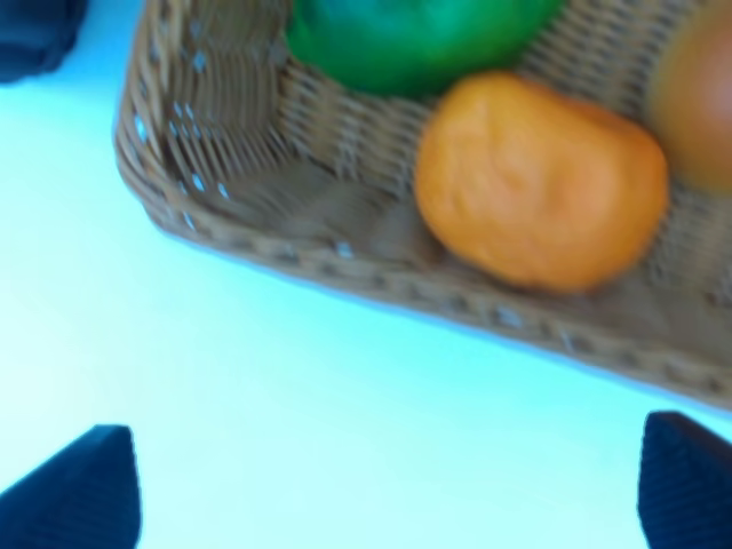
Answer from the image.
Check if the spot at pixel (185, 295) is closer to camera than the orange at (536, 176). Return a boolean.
False
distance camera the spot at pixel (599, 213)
It's about 19.7 centimetres away.
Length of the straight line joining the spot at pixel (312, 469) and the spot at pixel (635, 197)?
Just about 16.1 centimetres.
